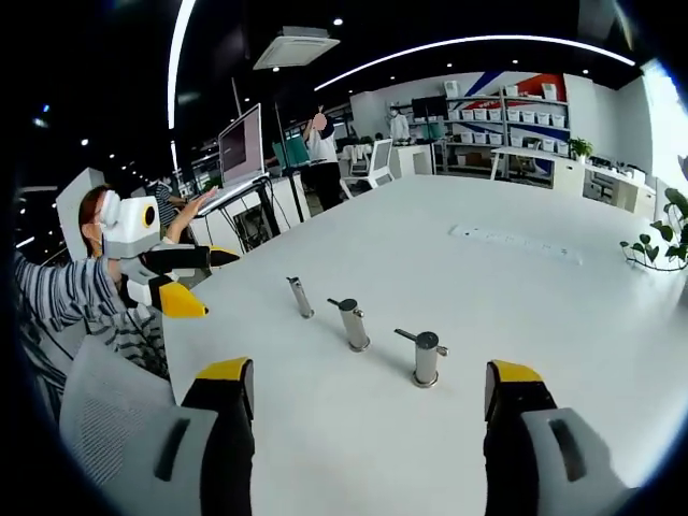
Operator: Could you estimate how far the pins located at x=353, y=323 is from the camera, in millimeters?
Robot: Estimated at 229mm.
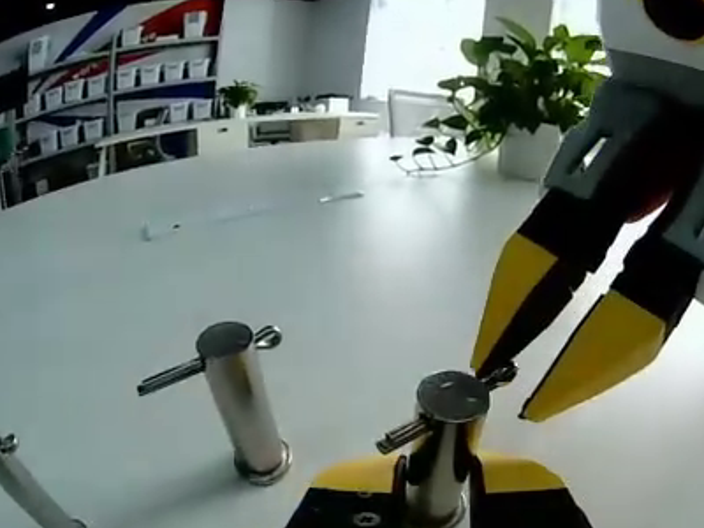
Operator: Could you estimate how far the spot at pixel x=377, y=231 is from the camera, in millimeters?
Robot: Estimated at 386mm.
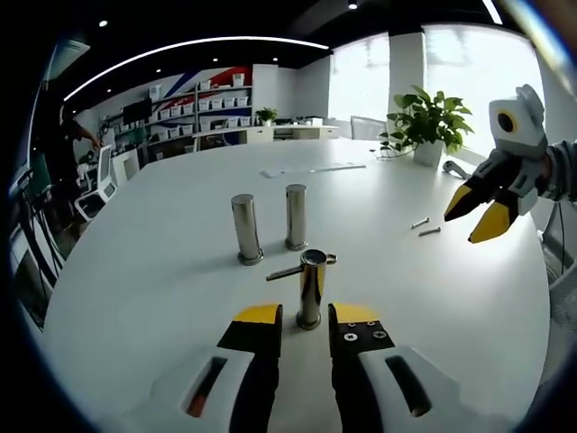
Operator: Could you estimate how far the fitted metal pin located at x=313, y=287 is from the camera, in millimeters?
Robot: Estimated at 101mm.
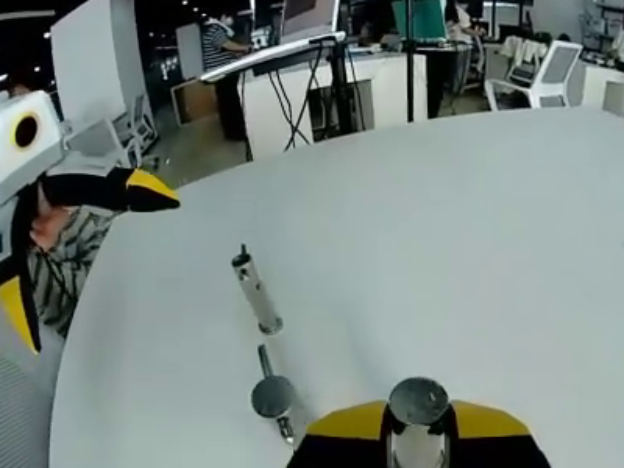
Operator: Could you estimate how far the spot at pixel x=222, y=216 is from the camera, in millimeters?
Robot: Estimated at 402mm.
